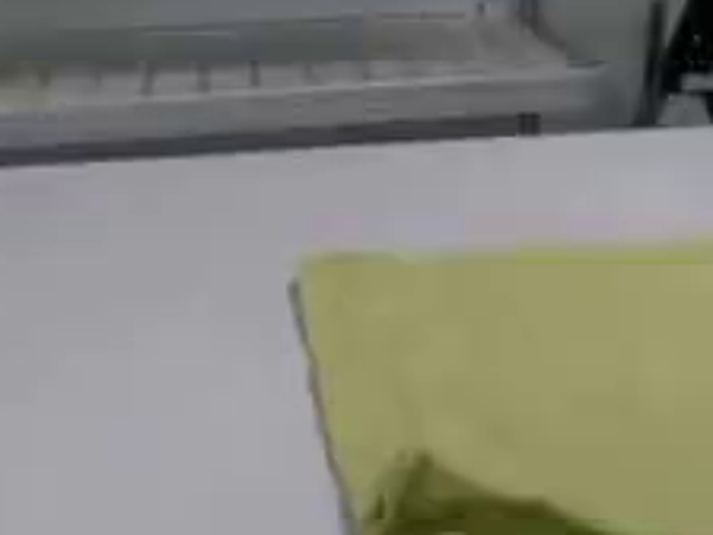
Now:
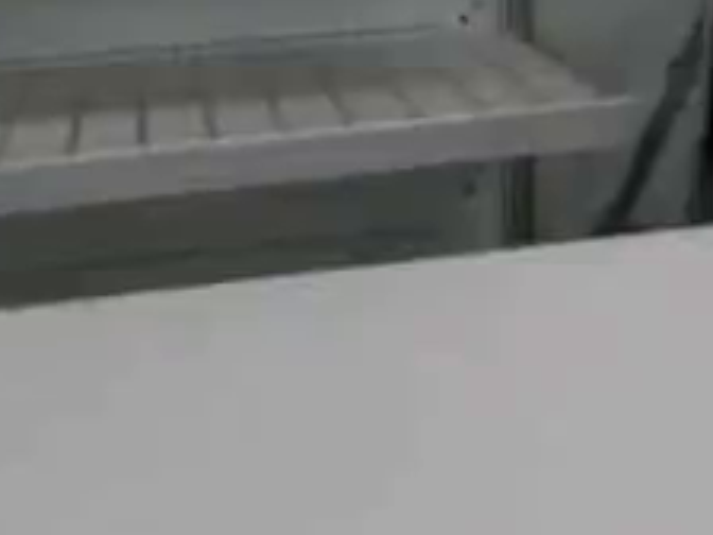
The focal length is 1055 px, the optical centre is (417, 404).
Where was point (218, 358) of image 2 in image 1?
[221, 185]
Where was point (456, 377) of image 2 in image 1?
[366, 197]
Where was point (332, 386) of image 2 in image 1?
[288, 199]
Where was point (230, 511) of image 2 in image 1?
[212, 246]
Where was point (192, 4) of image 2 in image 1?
out of view
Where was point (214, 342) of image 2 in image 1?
[220, 178]
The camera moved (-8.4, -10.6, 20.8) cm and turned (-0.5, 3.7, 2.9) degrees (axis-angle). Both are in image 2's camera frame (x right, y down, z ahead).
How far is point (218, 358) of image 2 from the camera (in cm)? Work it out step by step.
Same point in image 1: (221, 185)
Lens distortion: small
Without the rotation = (221, 185) rotated by (0.5, -3.7, -2.9) degrees = (138, 184)
Shift in y = 184 - 358 = -174 px
Pixels from centre = 184 - 404 = -220 px
Depth = (focal length * move down - pixels from centre * move ahead) / shift = (1055 * (-10.6) - (-220) * 20.8) / (-174) = (-11183 - (-4576)) / (-174) = -6607 / (-174) = 38.0 cm
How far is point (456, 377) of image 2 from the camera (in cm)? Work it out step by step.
Same point in image 1: (366, 197)
Lens distortion: small
Without the rotation = (366, 197) rotated by (0.5, -3.7, -2.9) degrees = (287, 191)
Shift in y = 191 - 377 = -186 px
Pixels from centre = 191 - 404 = -213 px
Depth = (focal length * move down - pixels from centre * move ahead) / shift = (1055 * (-10.6) - (-213) * 20.8) / (-186) = (-11183 - (-4430.4)) / (-186) = -6752.6 / (-186) = 36.3 cm
